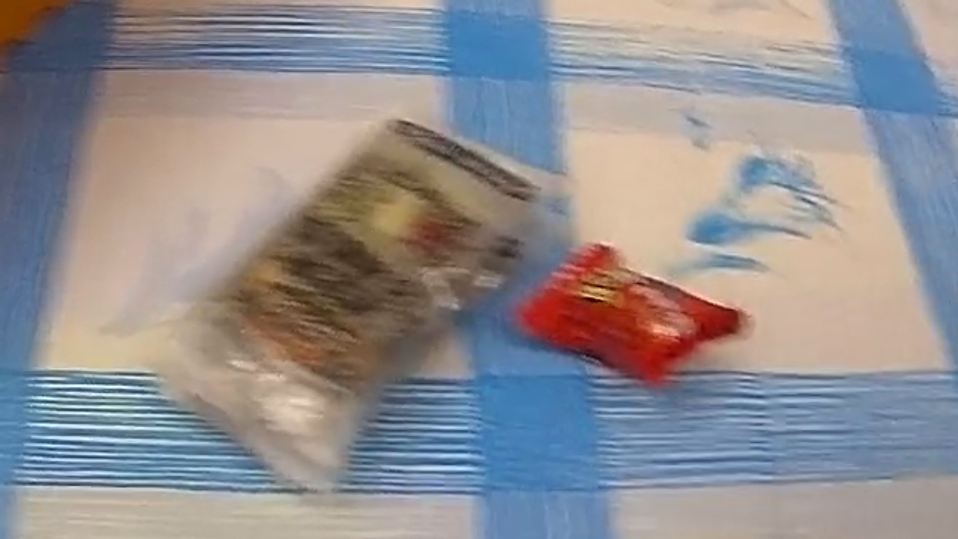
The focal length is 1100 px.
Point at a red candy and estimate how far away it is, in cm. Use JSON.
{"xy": [599, 309], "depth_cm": 22.4}
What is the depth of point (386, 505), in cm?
21.0
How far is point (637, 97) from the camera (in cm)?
27.8
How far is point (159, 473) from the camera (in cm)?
20.5
